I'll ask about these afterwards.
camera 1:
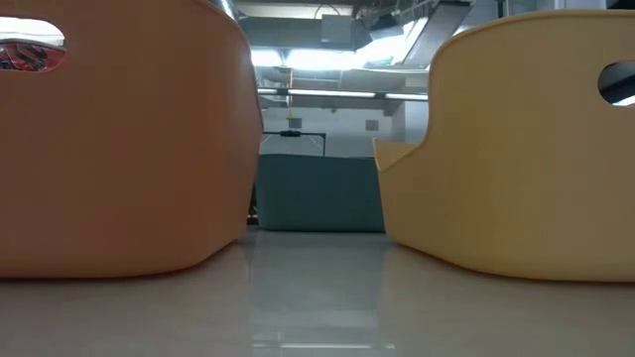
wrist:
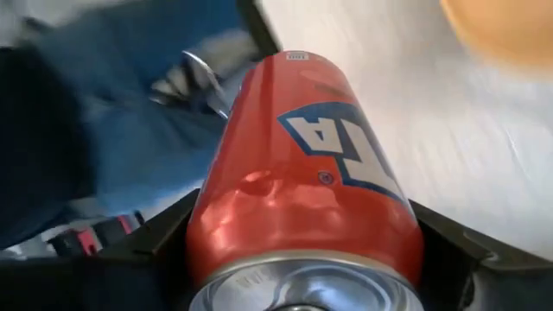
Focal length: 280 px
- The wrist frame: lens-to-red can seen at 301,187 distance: 6.3 cm
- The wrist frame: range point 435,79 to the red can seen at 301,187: 23.0 cm
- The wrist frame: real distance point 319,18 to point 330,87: 19.2 cm
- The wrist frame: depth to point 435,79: 23.7 cm
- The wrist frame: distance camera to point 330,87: 9.8 cm
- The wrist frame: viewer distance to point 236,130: 8.8 cm
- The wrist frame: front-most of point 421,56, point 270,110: point 270,110
